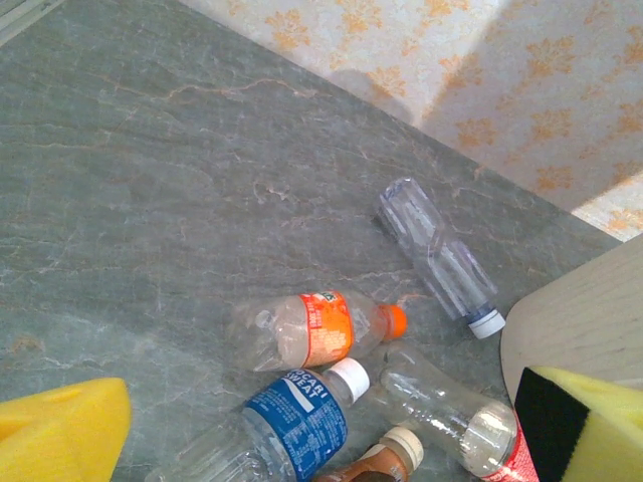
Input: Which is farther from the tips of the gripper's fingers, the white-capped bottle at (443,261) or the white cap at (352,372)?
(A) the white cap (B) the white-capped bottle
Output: B
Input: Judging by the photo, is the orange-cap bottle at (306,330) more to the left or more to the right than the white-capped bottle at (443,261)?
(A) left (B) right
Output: A
